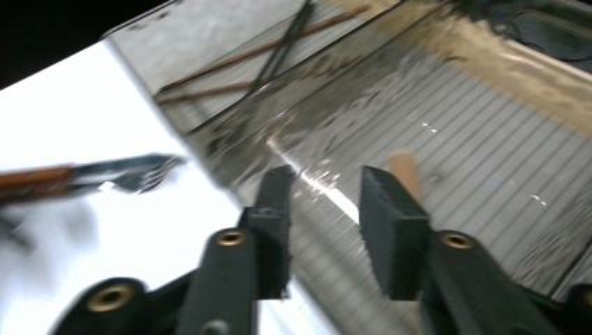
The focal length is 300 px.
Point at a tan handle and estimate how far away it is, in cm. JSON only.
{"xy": [43, 183], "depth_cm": 27.0}
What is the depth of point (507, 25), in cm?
24.5
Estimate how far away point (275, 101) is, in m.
0.21
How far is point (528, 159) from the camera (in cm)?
22.9
